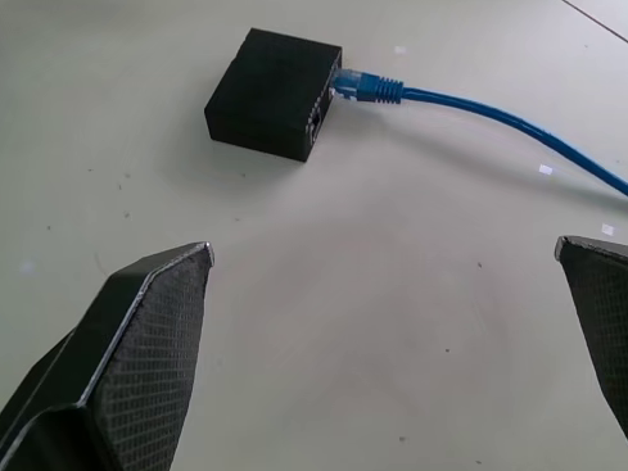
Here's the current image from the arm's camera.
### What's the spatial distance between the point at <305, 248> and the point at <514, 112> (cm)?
12.1 centimeters.

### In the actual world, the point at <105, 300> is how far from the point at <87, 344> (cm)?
0.9 centimeters.

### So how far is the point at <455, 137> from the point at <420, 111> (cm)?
2.1 centimeters.

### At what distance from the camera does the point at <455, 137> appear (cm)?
22.2 centimeters.

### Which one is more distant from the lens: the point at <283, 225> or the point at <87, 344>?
The point at <283, 225>.

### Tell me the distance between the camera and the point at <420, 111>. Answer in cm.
23.1 centimeters.

